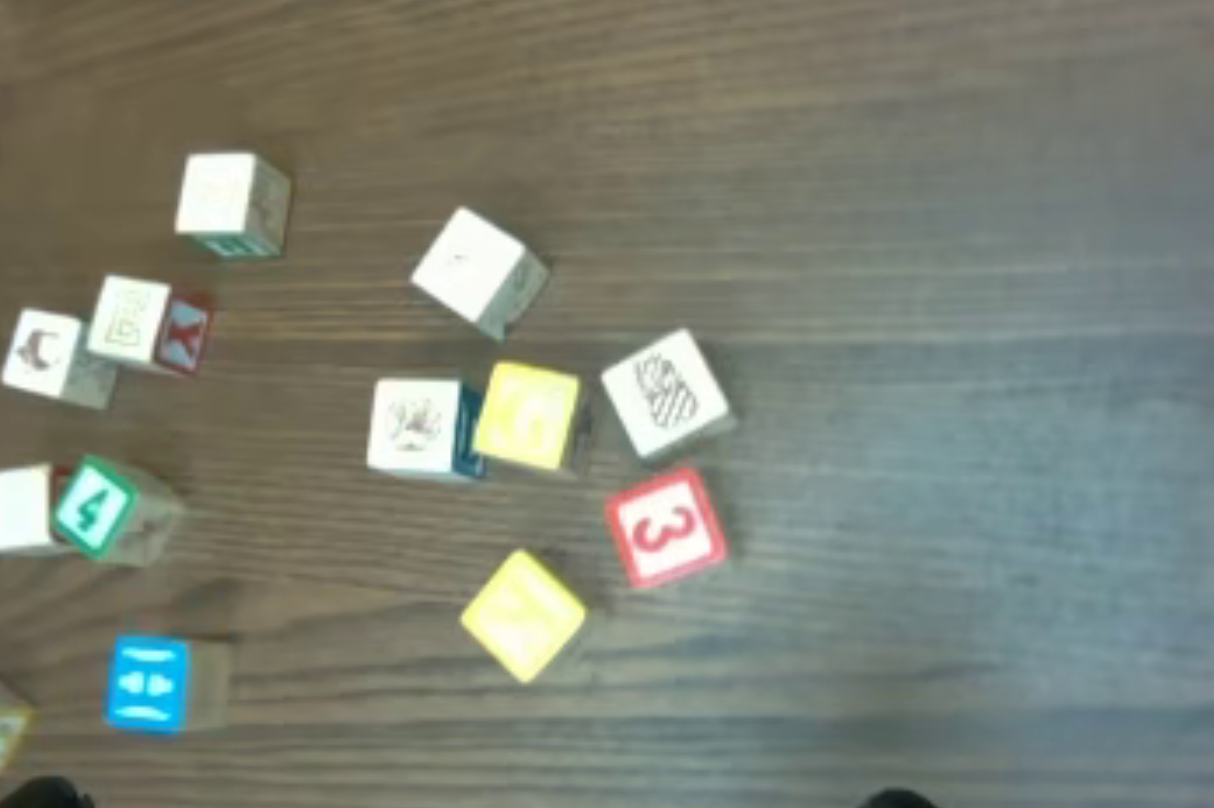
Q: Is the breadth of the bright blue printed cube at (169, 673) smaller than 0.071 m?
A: Yes
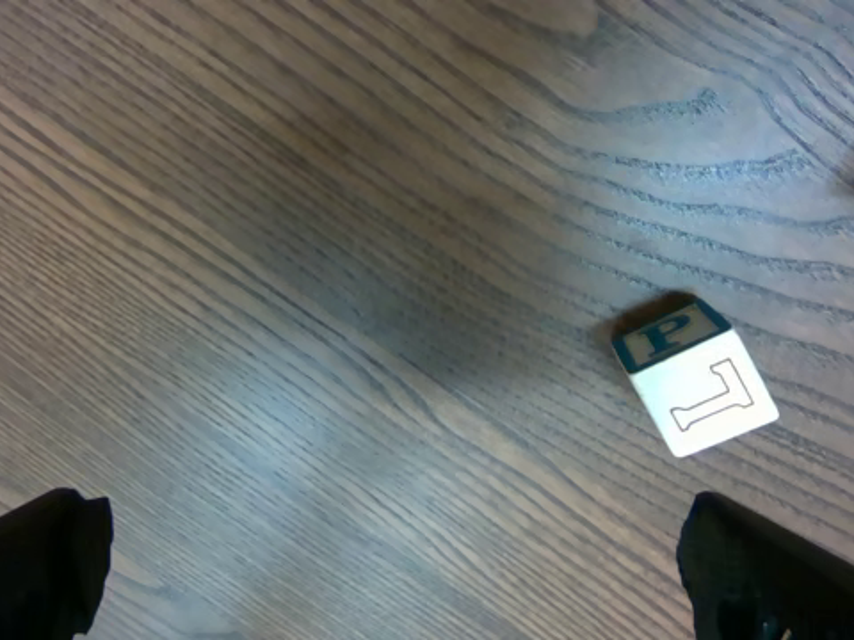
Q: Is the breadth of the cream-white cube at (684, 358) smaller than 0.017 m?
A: No
